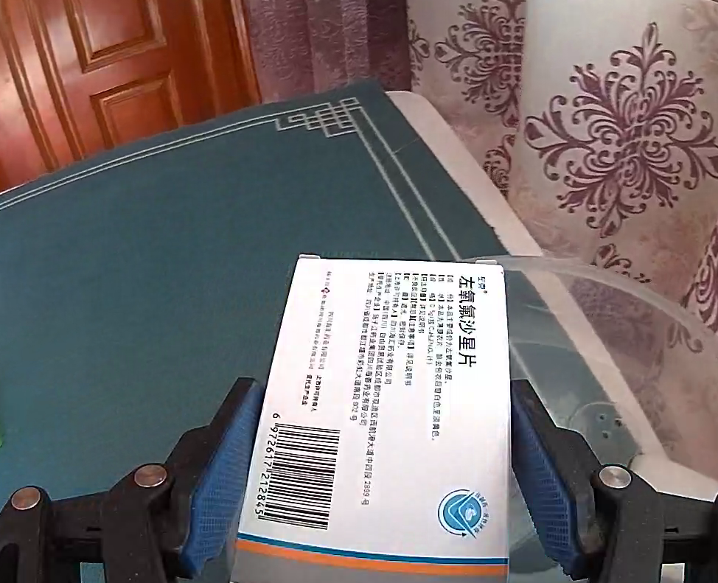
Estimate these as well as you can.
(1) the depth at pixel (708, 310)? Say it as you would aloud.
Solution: seventeen centimetres
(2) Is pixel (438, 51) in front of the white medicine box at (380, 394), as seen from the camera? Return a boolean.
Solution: false
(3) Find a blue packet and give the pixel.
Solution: no blue packet in this image
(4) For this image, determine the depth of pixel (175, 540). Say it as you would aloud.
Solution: six centimetres
